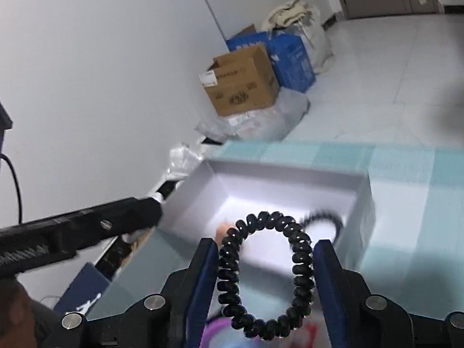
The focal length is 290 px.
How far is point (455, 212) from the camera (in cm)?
21.2
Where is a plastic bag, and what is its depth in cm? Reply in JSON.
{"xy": [271, 124], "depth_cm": 110.1}
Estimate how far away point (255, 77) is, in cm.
106.7
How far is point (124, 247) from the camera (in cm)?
98.0
